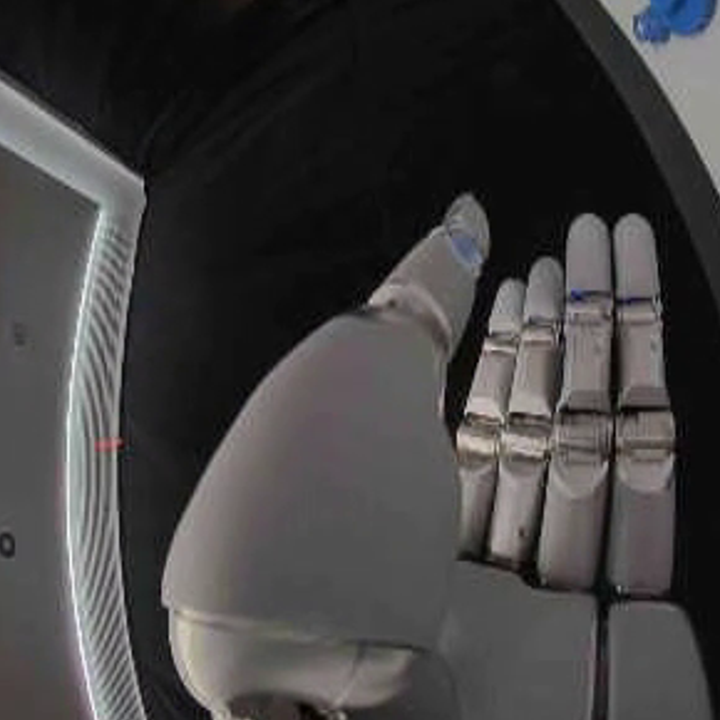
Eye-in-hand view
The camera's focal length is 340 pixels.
Q: The surface at (202, 162) to the surface at (515, 175), how far, in millimetres?
A: Just about 1146 mm.
Q: I need to know: is the surface at (515, 175) nearer the camera than the surface at (316, 33) is? Yes or no?
A: yes
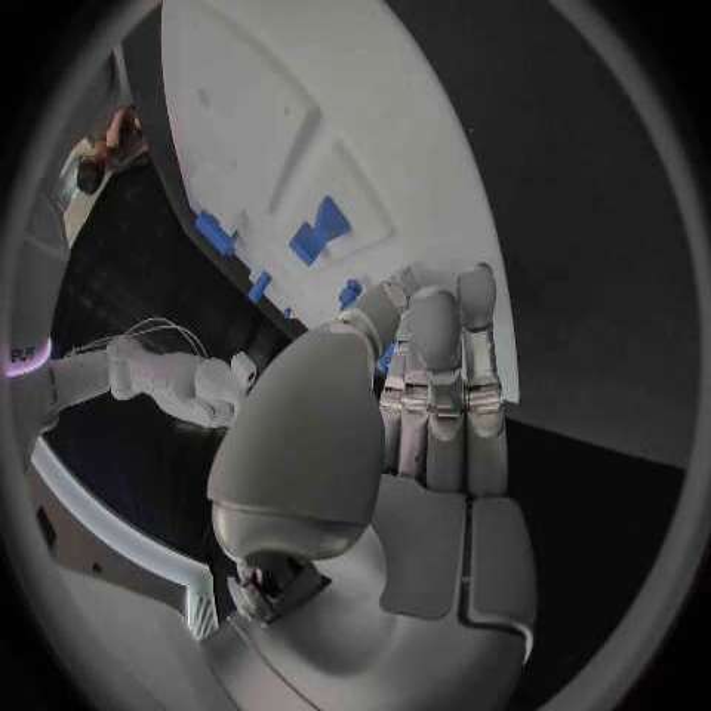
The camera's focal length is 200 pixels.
Q: The surface at (397, 230) to the surface at (236, 191), how far, in millimetres?
A: Just about 164 mm.
Q: I need to know: is the surface at (270, 251) nearer the camera than the surface at (334, 254) is? Yes or no?
A: no
